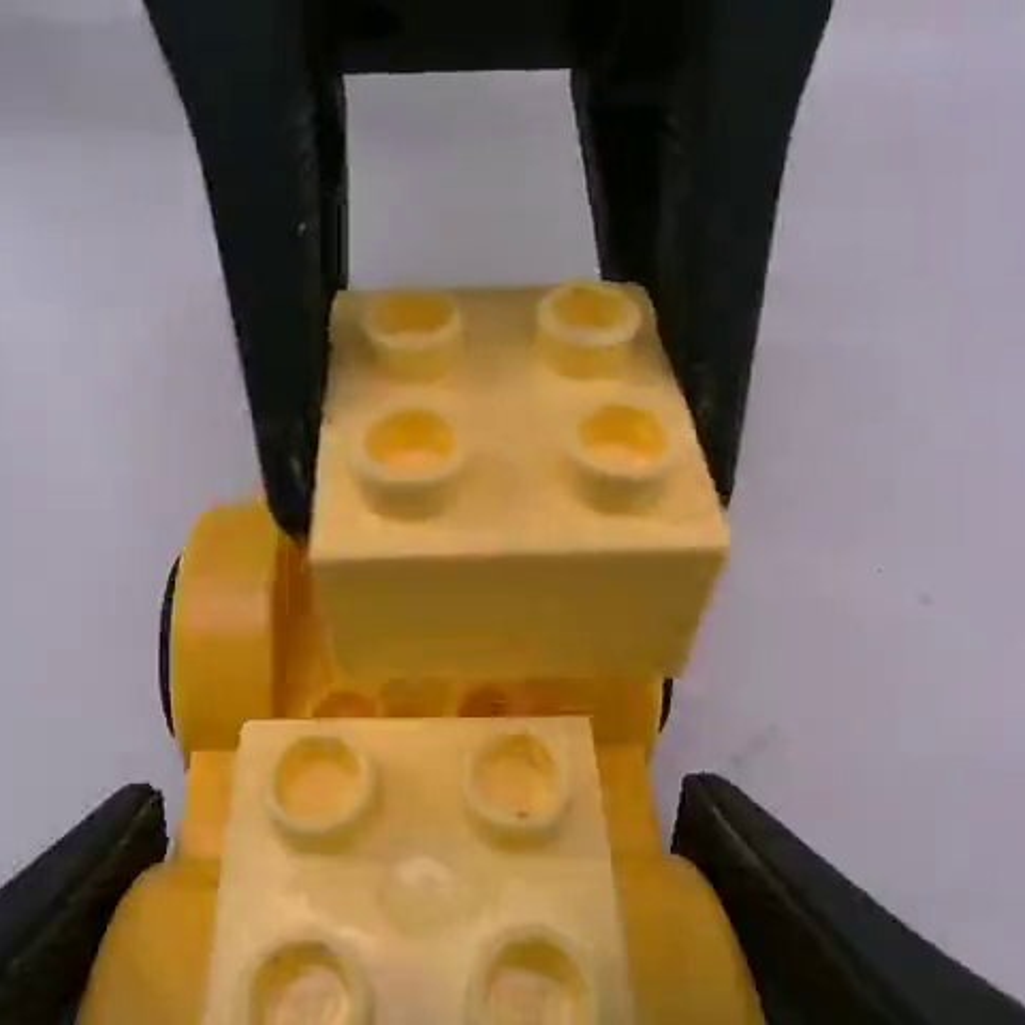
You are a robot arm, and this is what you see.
Operator: I want to know how far the loose block at pixel (522, 609) is from the car at pixel (229, 631). In centimeters, please. No need to be exact. Say it as you would aloud.
Robot: Four centimetres
Operator: In this image, is the loose block narrower than 6.9 centimetres? Write 1 for yes and 0 for no.
Robot: 1
Operator: Which has more distance from the camera: the car or the loose block?
Robot: The car
